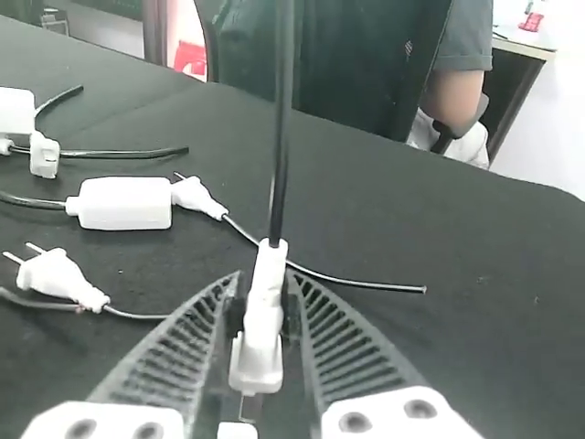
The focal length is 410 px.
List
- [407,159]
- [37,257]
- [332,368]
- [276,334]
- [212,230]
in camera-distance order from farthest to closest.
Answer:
[407,159], [212,230], [37,257], [276,334], [332,368]

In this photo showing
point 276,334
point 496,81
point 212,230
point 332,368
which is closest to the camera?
point 332,368

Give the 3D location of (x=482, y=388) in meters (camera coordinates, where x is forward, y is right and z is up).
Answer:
(0.196, 0.085, -0.079)

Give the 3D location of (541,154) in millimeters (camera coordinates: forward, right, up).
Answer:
(1093, 633, 174)

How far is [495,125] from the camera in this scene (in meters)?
1.125

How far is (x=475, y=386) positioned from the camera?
196mm

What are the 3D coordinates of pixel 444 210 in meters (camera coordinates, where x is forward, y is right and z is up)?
(0.303, 0.105, 0.007)

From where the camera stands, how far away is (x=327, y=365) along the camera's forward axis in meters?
0.091

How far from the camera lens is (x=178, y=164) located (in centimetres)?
28.8

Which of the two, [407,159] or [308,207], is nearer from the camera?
[308,207]

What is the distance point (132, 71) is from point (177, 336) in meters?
0.370

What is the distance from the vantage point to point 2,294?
184 millimetres

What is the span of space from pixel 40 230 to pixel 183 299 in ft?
0.291

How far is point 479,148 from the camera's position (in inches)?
36.25

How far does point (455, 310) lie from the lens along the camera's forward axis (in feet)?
0.755

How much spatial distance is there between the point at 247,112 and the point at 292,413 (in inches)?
10.63

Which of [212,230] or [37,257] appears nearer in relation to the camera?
[37,257]

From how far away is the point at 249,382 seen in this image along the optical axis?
0.126 m

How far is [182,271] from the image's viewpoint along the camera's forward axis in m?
0.214

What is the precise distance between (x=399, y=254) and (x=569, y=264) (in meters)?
0.125

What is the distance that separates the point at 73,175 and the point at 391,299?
20.8 cm

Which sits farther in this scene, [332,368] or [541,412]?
[541,412]

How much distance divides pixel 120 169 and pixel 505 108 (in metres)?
1.082
